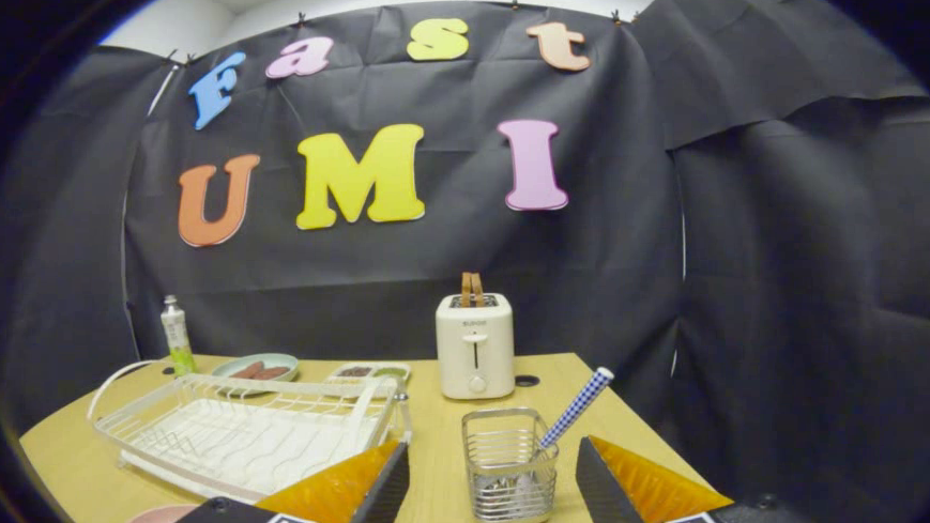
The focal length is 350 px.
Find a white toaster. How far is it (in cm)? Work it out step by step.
Pixel: (474, 345)
Endpoints: (436, 348), (512, 344)
Size in pixels = √((512 - 436)² + (348 - 344)²) = 76 px
Physical size ≈ 11.8 cm
Depth = focal length × physical size / size in pixels = 350 × 11.8 / 76 = 54.3 cm
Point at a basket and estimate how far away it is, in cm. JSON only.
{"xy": [507, 468], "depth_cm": 23.4}
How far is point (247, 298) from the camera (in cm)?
77.0
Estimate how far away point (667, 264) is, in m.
0.874
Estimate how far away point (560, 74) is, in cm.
78.8
